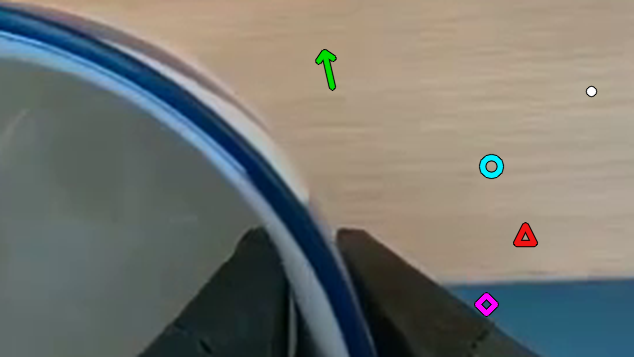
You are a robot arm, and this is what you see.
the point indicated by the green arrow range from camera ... 7.6 inches
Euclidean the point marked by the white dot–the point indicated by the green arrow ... 2.5 inches
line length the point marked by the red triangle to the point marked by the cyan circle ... 0.7 inches
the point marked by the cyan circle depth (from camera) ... 7.2 inches
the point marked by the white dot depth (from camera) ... 7.2 inches
